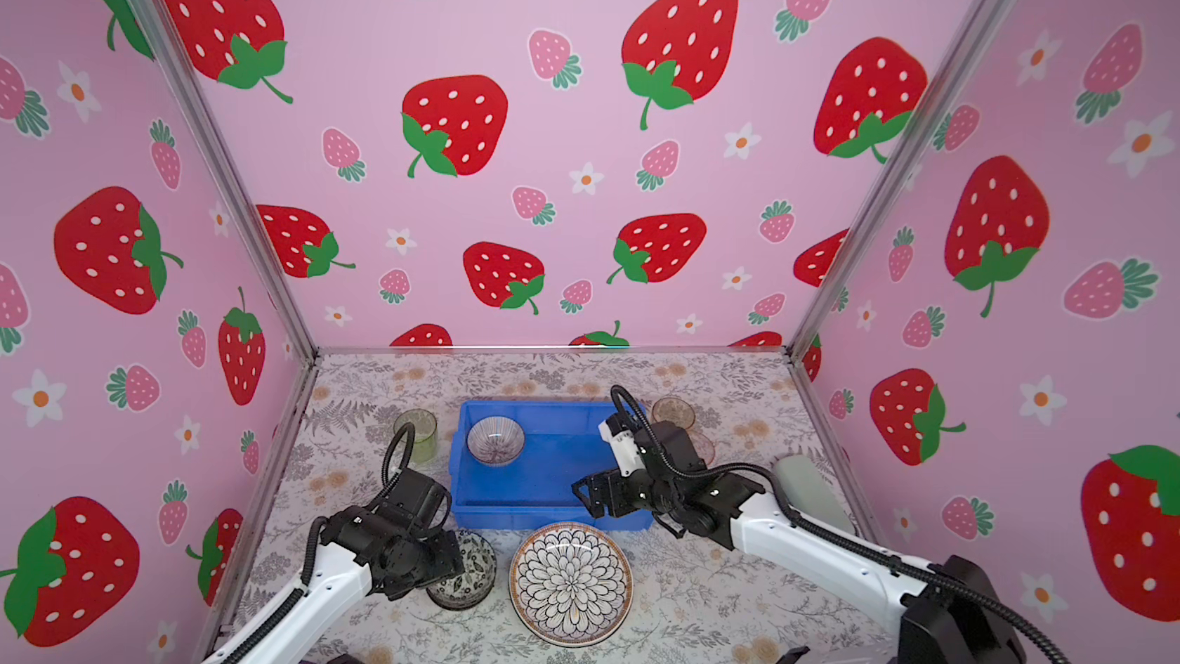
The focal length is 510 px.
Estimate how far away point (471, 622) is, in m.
0.85
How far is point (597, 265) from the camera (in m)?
1.11
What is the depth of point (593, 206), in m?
1.00
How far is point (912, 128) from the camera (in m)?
0.87
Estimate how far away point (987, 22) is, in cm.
74.1
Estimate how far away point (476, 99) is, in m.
0.85
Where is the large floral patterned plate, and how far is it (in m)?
(571, 584), 0.866 m
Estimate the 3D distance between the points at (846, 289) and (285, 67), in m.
1.15
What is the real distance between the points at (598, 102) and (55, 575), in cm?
101.2
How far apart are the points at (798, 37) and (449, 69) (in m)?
0.55
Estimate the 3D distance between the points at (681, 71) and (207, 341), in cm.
91.2
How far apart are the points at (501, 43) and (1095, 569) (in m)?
1.06
